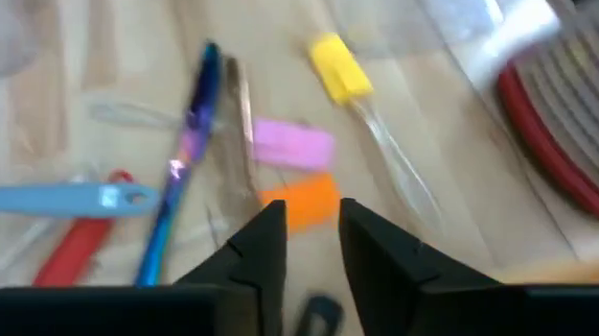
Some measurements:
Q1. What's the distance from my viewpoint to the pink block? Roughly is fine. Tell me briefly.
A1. Somewhere near 0.26 meters.

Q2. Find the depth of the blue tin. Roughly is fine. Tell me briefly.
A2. This image doesn't seem to have a blue tin in it.

